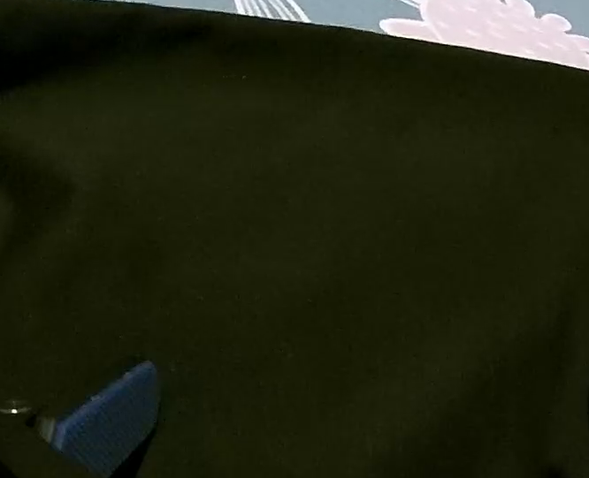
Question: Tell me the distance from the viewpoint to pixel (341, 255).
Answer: Roughly 189 millimeters from the viewpoint.

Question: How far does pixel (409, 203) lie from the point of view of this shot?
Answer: 208 millimeters or so.

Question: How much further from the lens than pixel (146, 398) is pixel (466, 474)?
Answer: 21 millimeters behind.

